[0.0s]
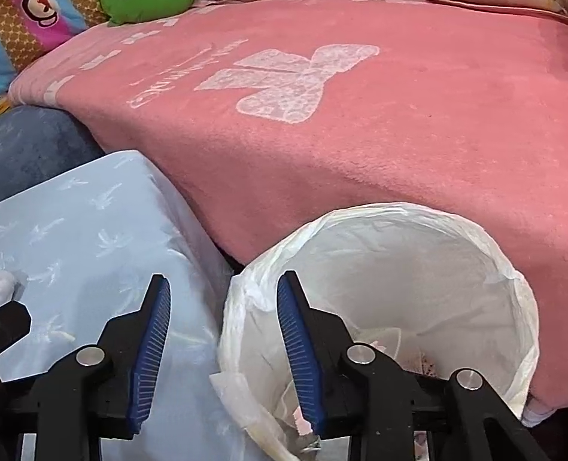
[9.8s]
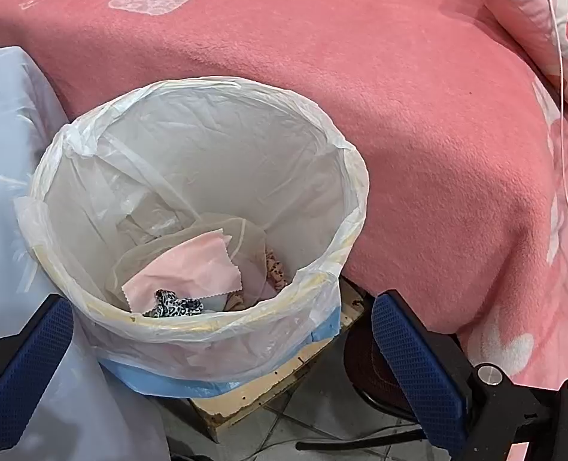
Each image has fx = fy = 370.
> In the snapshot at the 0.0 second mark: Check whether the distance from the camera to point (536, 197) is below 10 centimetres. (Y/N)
N
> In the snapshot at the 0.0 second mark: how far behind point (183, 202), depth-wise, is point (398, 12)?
16.3 centimetres
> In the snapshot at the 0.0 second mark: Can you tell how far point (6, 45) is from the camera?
77.1 centimetres
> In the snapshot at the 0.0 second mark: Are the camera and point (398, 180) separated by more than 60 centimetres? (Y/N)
N
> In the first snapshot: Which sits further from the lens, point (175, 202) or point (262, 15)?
Point (262, 15)
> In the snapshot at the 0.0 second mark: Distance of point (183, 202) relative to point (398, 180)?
31.1 centimetres
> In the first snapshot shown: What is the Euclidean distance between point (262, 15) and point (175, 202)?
58.2 centimetres
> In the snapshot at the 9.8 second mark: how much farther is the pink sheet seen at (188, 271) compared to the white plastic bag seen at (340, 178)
8.7 centimetres
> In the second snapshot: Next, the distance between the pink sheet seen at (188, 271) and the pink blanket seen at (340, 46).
28.1 centimetres
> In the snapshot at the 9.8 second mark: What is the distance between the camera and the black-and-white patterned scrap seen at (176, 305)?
33.7 centimetres
